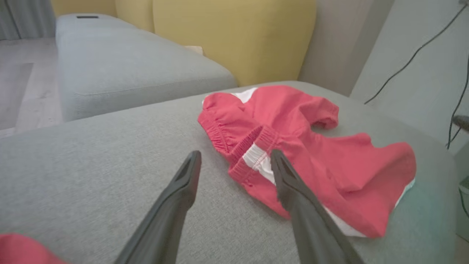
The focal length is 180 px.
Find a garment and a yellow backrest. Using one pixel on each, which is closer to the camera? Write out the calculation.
Garment: at (359, 175), depth ≈ 21.9 cm
Yellow backrest: at (251, 34), depth ≈ 65.1 cm
Comparison: 21.9 < 65.1
Closer: garment
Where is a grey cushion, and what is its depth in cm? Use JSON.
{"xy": [88, 169], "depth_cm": 19.3}
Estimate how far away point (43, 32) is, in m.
2.280
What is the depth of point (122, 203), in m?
0.166
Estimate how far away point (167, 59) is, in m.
0.647
